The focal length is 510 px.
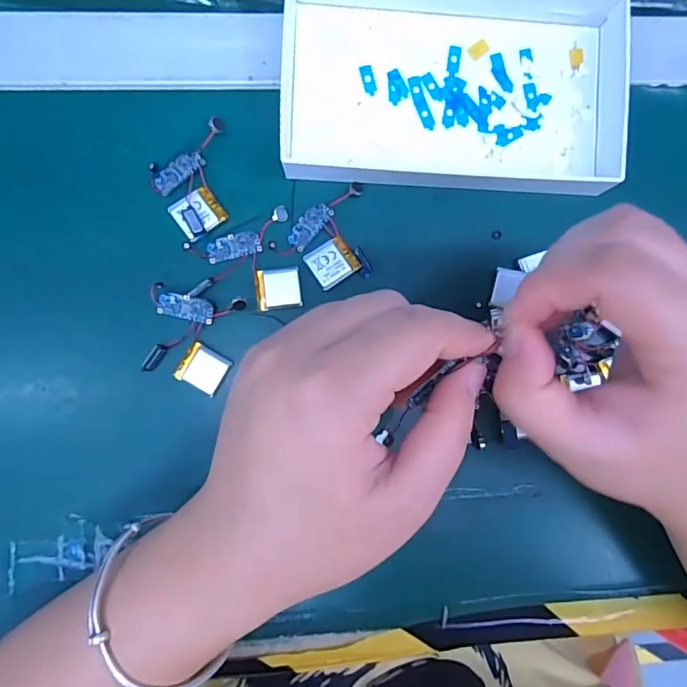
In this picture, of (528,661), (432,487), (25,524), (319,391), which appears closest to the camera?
(319,391)

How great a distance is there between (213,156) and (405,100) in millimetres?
108

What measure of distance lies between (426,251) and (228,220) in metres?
0.107

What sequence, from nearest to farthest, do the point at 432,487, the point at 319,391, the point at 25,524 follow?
the point at 319,391, the point at 432,487, the point at 25,524

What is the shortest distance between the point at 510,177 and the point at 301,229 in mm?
118

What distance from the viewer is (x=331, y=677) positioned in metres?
0.299

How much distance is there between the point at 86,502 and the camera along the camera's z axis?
10.51 inches

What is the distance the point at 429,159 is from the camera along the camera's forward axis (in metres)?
0.272

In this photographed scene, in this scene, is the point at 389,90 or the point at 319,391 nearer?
the point at 319,391

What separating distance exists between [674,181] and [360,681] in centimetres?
34.7

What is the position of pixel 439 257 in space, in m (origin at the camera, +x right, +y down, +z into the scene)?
(0.054, -0.048, 0.273)

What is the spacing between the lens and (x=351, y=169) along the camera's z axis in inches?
10.64

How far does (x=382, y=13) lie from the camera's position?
10.65 inches

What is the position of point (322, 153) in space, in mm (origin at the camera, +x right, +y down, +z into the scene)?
(-10, -101, 267)

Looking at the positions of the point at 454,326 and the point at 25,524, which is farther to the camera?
the point at 25,524

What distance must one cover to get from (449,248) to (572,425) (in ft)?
0.448

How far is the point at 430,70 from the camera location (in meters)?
0.272

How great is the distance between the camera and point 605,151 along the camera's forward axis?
0.272 metres

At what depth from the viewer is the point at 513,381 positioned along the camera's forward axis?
169mm

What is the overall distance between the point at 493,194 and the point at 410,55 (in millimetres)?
88

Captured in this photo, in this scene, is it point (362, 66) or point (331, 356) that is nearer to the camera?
point (331, 356)

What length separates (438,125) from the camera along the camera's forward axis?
0.272 m

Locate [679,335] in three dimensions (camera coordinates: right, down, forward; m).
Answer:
(0.095, -0.003, 0.137)
